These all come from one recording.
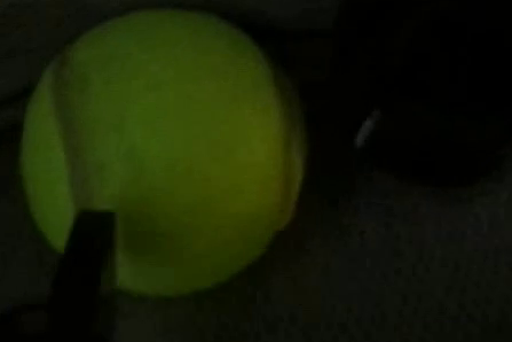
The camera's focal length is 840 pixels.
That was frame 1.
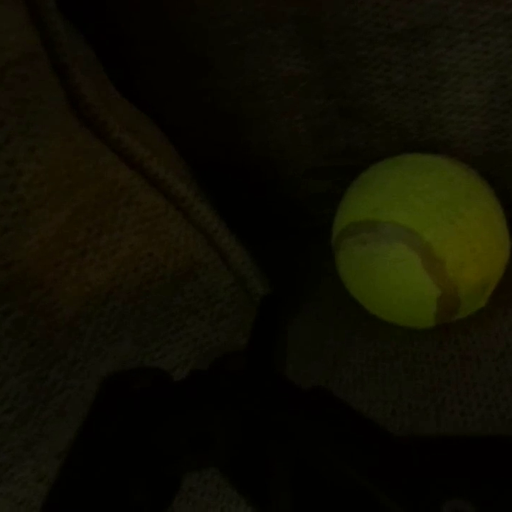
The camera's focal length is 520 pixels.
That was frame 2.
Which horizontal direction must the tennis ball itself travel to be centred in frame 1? Right
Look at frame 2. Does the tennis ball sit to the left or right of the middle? Right
